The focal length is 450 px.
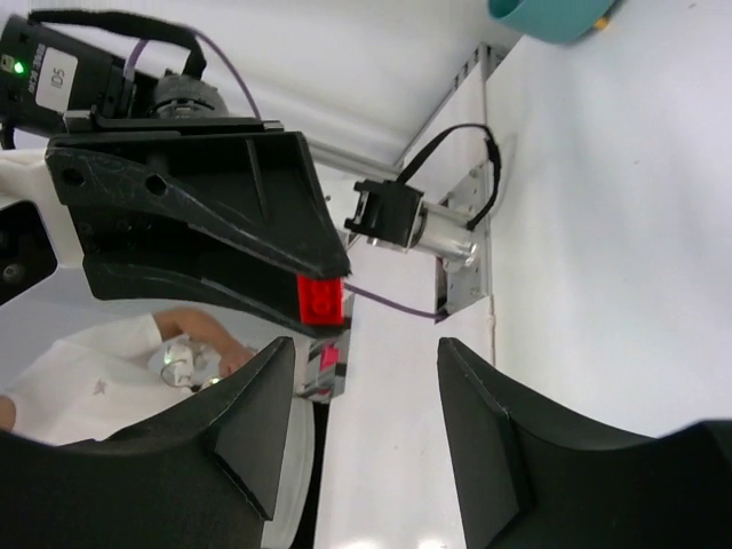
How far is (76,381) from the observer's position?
1019 millimetres

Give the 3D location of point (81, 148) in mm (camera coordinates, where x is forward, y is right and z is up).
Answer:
(172, -113, 51)

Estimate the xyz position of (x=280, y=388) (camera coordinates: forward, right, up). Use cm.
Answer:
(12.1, -2.5, -2.9)

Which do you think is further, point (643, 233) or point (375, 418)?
point (375, 418)

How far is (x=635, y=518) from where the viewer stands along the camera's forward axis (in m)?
0.045

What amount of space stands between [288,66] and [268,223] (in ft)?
2.479

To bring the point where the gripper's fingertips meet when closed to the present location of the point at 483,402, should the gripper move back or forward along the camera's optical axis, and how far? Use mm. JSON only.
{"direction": "back", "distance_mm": 58}

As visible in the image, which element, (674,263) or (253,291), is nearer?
(253,291)

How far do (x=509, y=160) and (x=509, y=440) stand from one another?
1.792ft

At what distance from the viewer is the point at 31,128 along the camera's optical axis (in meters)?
0.234

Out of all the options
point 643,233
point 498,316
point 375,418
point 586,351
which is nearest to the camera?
point 643,233

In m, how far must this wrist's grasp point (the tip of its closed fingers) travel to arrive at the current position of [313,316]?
0.035

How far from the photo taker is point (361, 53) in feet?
2.541

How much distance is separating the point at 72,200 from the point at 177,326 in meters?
1.030

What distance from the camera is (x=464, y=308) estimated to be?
576 mm

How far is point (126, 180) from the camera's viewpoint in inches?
6.82

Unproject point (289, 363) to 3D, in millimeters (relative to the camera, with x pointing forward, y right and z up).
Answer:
(136, -26, -25)

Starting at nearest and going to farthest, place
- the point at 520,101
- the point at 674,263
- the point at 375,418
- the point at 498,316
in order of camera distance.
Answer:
the point at 674,263 < the point at 498,316 < the point at 520,101 < the point at 375,418

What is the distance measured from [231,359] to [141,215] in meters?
0.949

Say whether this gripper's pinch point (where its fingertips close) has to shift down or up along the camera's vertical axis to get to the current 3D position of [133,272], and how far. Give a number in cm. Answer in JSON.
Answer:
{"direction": "up", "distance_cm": 2.5}

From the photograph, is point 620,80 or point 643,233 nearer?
point 643,233

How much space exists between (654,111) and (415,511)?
516 mm

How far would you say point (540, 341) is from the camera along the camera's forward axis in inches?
17.28

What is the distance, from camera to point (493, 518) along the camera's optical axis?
0.278 feet

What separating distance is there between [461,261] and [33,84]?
47.1 cm

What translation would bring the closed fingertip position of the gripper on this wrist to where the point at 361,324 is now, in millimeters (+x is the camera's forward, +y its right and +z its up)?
(800, -23, -71)

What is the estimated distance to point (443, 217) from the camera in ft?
1.873
